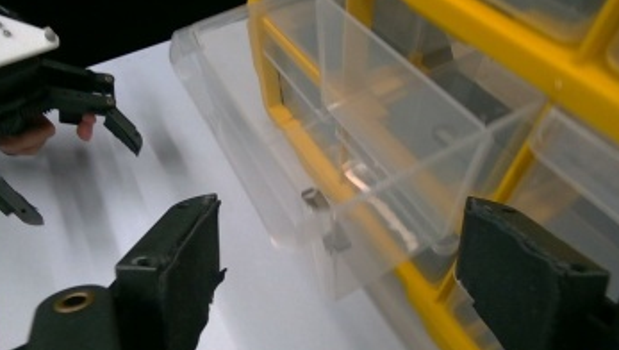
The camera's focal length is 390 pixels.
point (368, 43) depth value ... 0.175m.
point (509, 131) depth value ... 0.137m.
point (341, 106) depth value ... 0.227m.
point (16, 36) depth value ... 0.254m.
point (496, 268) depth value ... 0.085m.
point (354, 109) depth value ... 0.218m.
